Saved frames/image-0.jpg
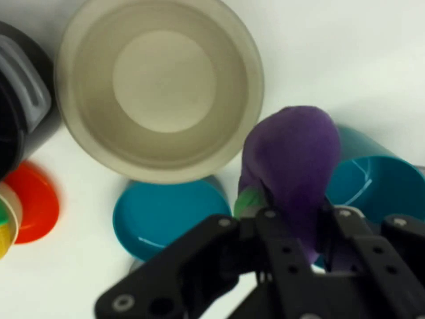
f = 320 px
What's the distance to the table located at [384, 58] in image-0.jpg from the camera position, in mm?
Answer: approximately 282 millimetres
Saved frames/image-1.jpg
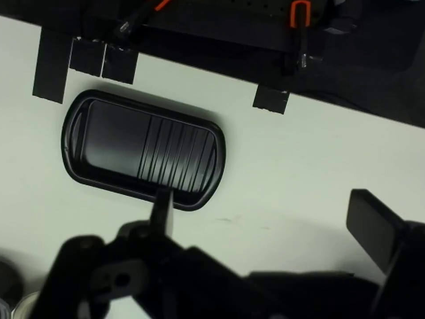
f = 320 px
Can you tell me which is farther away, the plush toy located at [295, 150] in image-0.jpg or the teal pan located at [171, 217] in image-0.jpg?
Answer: the teal pan
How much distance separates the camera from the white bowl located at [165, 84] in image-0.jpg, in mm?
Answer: approximately 283 millimetres
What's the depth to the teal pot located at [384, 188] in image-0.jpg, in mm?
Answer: approximately 313 millimetres
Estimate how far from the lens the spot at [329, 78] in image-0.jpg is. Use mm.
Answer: approximately 288 millimetres
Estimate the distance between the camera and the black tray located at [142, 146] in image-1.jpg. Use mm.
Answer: approximately 527 millimetres
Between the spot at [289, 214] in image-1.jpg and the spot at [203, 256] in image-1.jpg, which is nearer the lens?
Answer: the spot at [203, 256] in image-1.jpg
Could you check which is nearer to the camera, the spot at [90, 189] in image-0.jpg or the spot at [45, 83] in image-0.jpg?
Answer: the spot at [45, 83] in image-0.jpg
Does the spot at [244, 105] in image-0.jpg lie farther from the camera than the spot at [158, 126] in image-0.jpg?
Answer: no
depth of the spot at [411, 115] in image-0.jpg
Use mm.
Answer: approximately 306 millimetres
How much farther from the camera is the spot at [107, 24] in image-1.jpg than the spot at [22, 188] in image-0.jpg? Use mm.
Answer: 212 millimetres
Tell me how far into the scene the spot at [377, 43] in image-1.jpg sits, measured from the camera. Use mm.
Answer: approximately 528 millimetres
